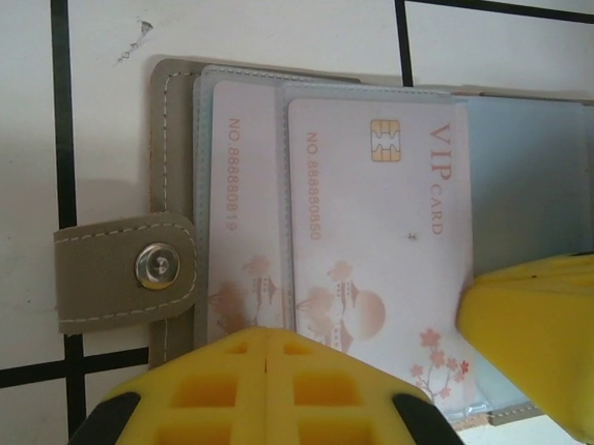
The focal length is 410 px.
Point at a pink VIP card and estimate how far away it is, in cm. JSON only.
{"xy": [245, 290], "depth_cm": 9.7}
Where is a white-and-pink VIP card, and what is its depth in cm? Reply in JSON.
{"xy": [380, 168], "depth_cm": 10.9}
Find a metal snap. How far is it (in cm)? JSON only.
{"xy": [157, 263], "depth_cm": 8.5}
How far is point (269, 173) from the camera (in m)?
0.101
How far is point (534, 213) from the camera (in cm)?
13.1
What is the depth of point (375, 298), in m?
0.106
